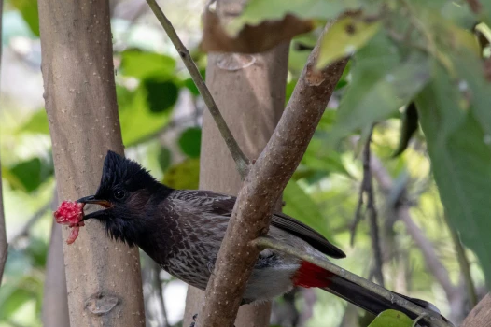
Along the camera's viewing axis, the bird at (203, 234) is 0.690 m out.
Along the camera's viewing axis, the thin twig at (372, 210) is 0.784 m out.
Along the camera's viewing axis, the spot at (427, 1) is 0.352 m out.
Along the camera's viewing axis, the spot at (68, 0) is 0.599 m out.
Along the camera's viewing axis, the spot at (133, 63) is 0.798 m out.
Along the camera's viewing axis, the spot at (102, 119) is 0.601 m out.
